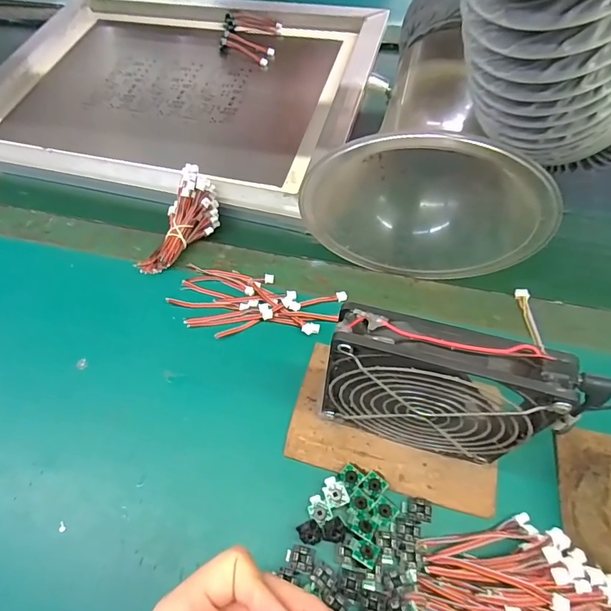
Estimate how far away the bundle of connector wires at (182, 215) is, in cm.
42.6
